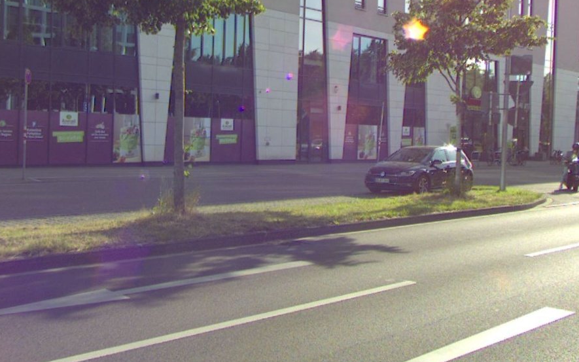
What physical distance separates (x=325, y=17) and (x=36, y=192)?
21548 millimetres

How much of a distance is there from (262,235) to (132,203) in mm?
5842

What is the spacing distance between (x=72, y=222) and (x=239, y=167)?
17.4 m

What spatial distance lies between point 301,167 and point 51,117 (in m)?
11.7

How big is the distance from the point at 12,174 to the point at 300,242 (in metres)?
12.9

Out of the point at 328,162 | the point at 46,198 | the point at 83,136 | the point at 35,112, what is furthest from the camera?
the point at 328,162

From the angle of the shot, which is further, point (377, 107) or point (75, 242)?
point (377, 107)

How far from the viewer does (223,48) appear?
94.1ft

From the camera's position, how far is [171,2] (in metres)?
9.97

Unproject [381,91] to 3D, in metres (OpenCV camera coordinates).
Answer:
(5.13, -4.89, 38.07)

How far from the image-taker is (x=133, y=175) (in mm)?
21603

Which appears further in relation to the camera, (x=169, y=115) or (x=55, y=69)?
(x=169, y=115)

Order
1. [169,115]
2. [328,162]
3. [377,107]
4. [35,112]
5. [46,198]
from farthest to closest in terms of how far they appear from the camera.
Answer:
[377,107]
[328,162]
[169,115]
[35,112]
[46,198]

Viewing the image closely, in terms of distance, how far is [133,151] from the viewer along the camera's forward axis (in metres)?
25.5

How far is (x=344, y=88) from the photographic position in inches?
1387

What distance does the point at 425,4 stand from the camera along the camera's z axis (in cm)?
1824

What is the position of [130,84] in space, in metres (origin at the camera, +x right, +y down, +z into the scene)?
(-6.32, -3.69, 25.12)

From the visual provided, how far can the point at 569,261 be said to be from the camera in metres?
9.19

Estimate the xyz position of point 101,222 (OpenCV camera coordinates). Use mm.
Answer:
(-3000, 660, 10117)

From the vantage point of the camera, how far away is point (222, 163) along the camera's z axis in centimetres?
2917

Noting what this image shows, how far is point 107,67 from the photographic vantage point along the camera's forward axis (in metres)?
24.3

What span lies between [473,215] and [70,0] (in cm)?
950

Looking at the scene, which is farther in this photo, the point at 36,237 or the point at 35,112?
the point at 35,112
